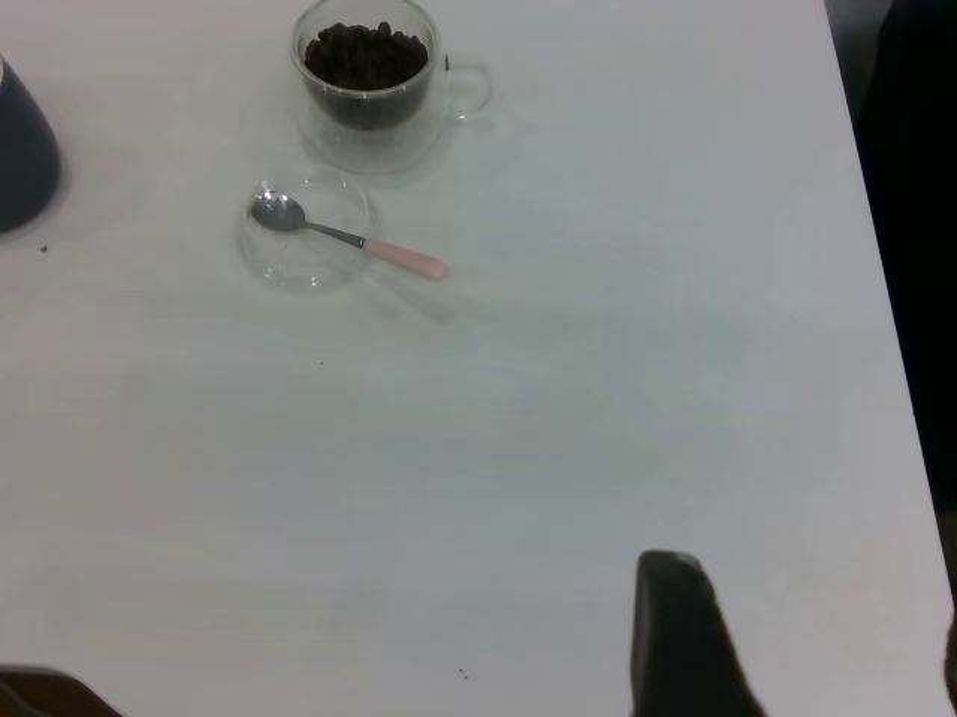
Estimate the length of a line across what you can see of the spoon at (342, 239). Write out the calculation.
Actual size ≈ 12.2 cm
Edge pixels: (253, 202), (435, 278)
Size in pixels = √((435 − 253)² + (278 − 202)²) = 197 px
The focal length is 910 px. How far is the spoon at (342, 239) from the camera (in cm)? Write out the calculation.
Depth = focal length × actual size / size in pixels = 910 × 12.2 / 197 = 56.4 cm
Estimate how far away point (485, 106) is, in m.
0.606
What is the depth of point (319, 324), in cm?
52.1
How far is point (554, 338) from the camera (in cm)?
52.4
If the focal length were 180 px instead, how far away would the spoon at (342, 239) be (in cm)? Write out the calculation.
Depth = focal length × actual size / size in pixels = 180 × 12.2 / 197 = 11.1 cm
